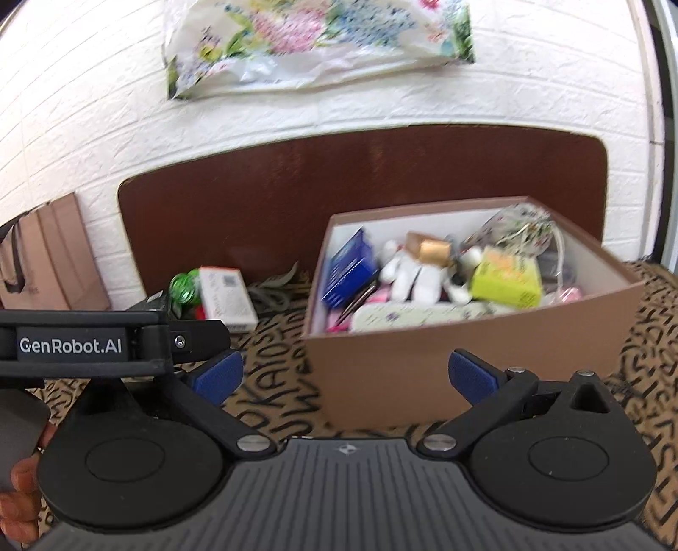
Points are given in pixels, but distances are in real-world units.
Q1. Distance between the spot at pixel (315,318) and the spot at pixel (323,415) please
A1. 10.5 cm.

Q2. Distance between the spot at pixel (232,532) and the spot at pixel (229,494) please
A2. 0.9 cm.

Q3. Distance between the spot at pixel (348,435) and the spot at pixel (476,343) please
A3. 14.1 cm.

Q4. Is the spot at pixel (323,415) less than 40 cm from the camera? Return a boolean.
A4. True

